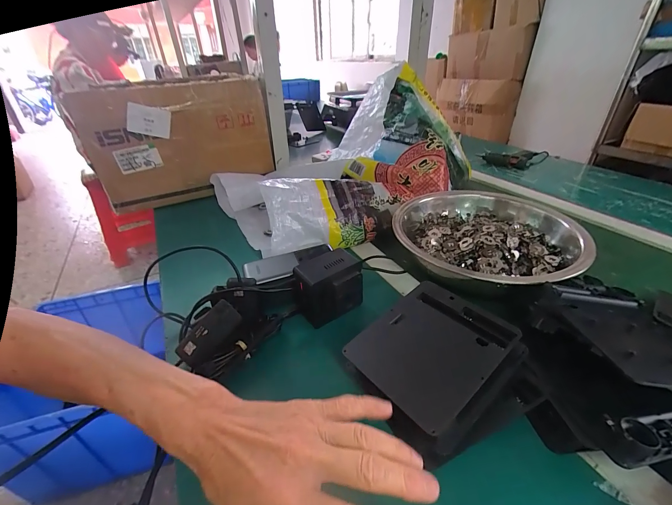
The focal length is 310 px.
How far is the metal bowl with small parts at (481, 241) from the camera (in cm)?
47.6
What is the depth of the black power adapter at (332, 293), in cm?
38.7
